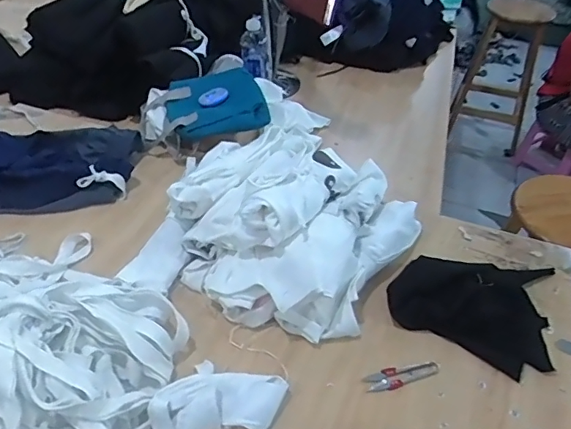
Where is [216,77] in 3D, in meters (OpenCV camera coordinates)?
(-0.144, -0.285, 1.035)

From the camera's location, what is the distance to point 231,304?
2.226 feet

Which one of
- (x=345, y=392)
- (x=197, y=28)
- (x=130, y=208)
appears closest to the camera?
(x=345, y=392)

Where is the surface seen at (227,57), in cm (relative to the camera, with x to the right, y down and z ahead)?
(-14.5, -39.1, 123.3)

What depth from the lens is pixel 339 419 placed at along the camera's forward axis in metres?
0.600

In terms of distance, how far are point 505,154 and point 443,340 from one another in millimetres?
1698

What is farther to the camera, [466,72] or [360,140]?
[466,72]

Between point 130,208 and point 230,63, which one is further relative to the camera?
point 230,63

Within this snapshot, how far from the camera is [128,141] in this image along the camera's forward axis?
0.944 meters

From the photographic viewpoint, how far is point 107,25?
3.887ft

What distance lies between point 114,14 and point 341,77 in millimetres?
582

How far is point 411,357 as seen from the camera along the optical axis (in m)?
0.655

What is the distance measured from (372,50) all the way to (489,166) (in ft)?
3.382

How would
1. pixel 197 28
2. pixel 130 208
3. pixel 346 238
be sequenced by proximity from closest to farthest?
1. pixel 346 238
2. pixel 130 208
3. pixel 197 28

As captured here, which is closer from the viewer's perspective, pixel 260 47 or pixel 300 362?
pixel 300 362

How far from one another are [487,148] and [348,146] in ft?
4.174

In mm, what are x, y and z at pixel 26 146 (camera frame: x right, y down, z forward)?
(-483, -128, 929)

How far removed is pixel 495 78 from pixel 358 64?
4.982 feet

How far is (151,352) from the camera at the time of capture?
2.002 feet

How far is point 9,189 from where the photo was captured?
2.839ft

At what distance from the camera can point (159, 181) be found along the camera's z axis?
3.051ft

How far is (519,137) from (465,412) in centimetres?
175.1

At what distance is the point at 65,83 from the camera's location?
1.254m
